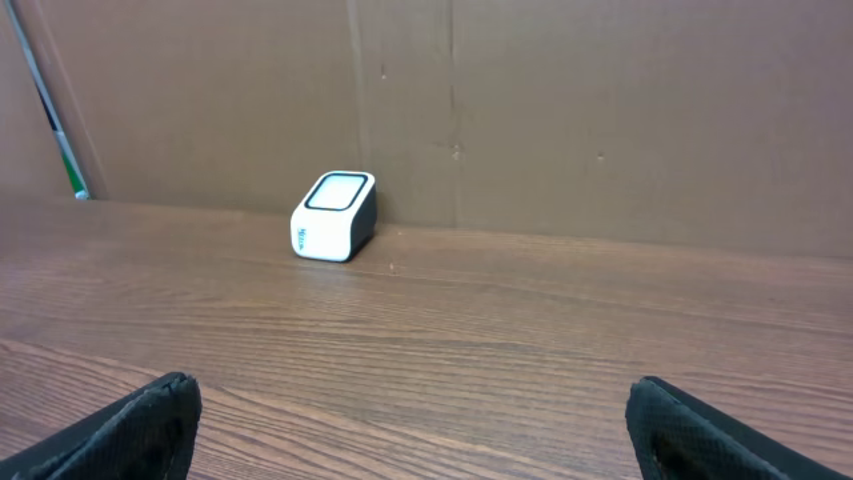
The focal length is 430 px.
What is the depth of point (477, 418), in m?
0.328
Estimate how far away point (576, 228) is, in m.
0.608
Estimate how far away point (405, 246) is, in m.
0.614
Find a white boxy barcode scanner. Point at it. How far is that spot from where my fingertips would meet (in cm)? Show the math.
Where the fingertips would meet: at (421, 397), depth ≈ 9.5 cm
White boxy barcode scanner: at (333, 220), depth ≈ 55.8 cm
Ahead = object depth − fingertip depth = 55.8 − 9.5 = 46.3 cm
Right of the fingertips ≈ -11.4 cm
Down from the fingertips ≈ -5.7 cm
Distance = √(ahead² + right² + down²) = √(46.3² + (-11.4)² + (-5.7)²) = 48.0 cm
